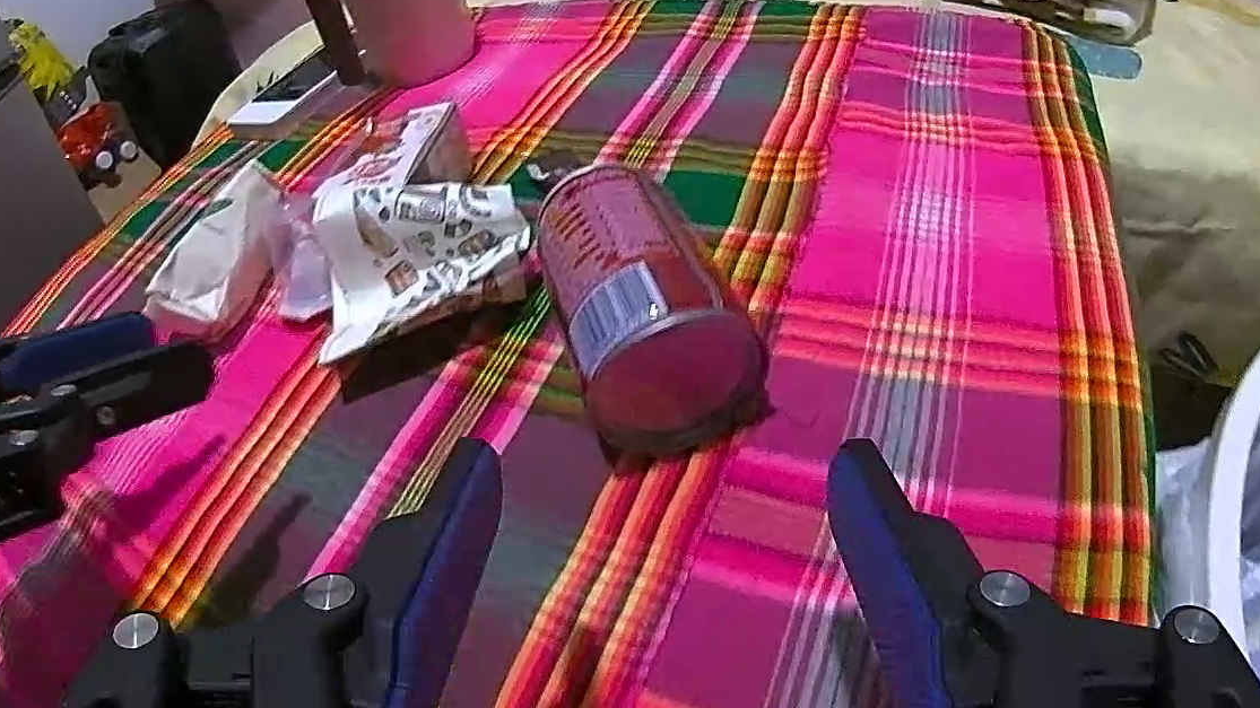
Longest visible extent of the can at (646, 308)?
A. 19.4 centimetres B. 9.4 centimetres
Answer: B. 9.4 centimetres
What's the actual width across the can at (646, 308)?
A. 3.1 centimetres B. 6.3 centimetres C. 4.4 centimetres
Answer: C. 4.4 centimetres
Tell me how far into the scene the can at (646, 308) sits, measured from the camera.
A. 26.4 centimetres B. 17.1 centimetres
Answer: B. 17.1 centimetres
